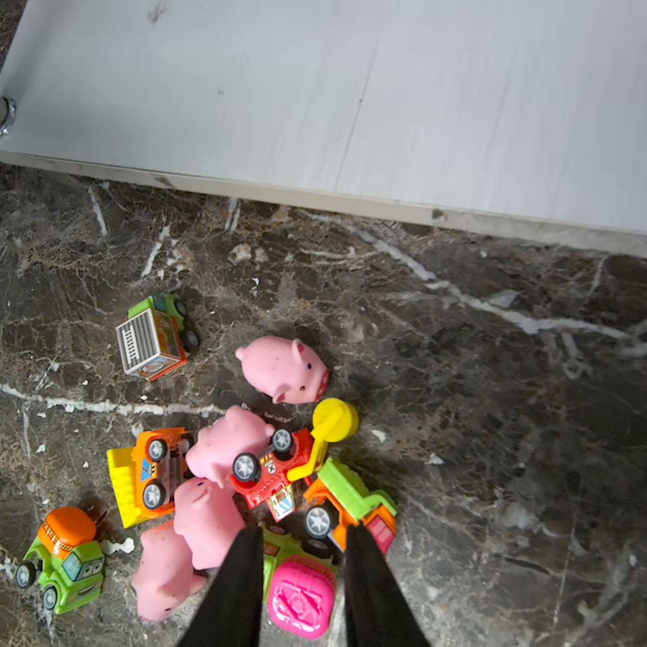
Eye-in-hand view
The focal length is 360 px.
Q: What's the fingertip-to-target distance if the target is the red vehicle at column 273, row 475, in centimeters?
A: Approximately 8.6cm.
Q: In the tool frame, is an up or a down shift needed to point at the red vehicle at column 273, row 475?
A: Down.
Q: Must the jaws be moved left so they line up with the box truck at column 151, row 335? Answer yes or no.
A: Yes.
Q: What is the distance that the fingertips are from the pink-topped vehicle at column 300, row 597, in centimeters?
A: Approximately 8.5cm.
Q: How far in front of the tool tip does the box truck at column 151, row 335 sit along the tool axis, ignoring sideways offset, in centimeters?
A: Approximately 12.0cm.
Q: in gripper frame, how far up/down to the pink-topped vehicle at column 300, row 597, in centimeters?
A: Down: 7.9cm.
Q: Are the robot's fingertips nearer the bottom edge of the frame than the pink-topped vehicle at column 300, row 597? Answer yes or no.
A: No.
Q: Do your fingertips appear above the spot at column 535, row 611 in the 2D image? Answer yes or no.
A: Yes.
